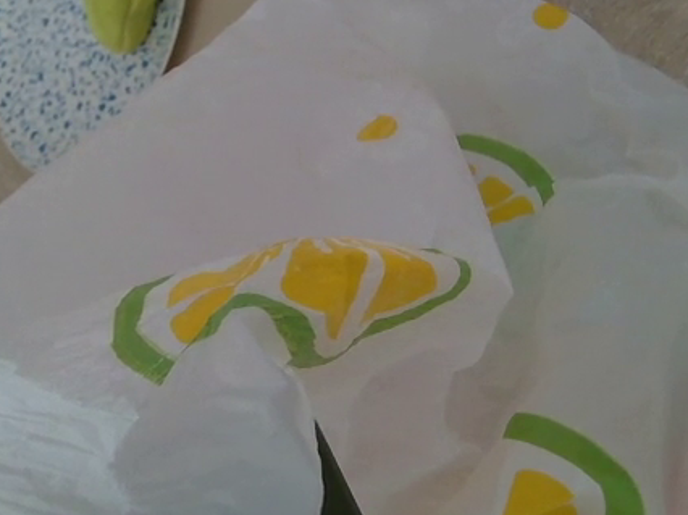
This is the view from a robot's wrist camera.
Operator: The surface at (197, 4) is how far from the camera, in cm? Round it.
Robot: Around 38 centimeters.
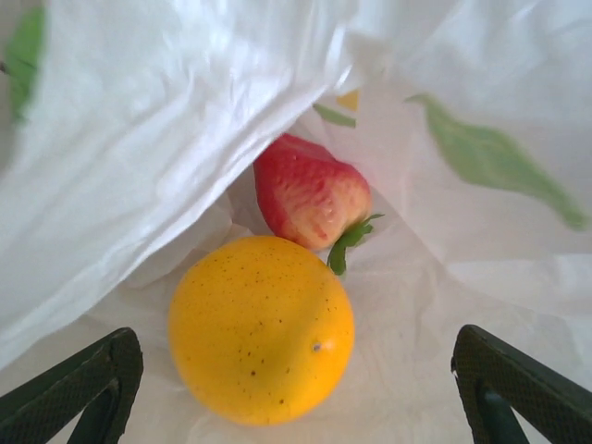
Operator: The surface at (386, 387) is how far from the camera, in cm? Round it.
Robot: Around 22 centimeters.
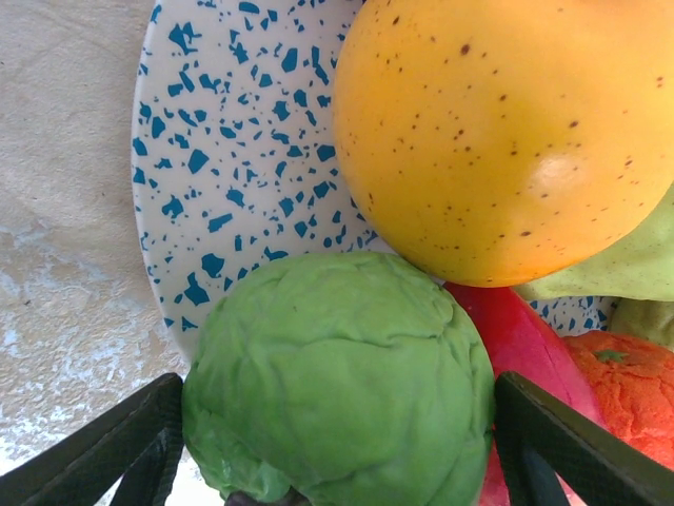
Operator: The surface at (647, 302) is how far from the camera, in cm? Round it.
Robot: Around 17 centimeters.
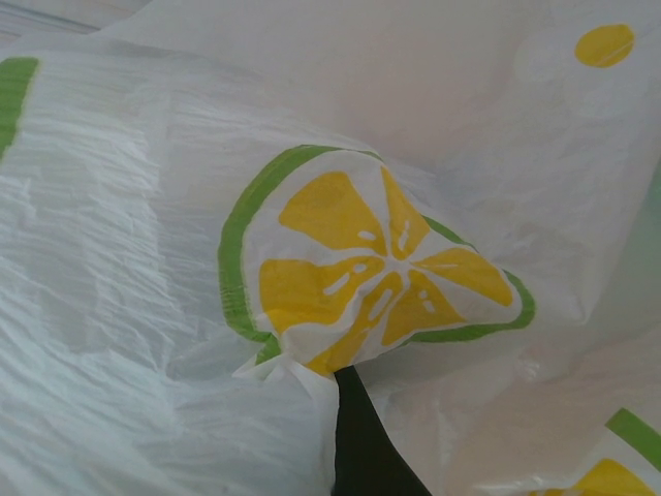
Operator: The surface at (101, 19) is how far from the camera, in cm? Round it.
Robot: Around 64 centimeters.
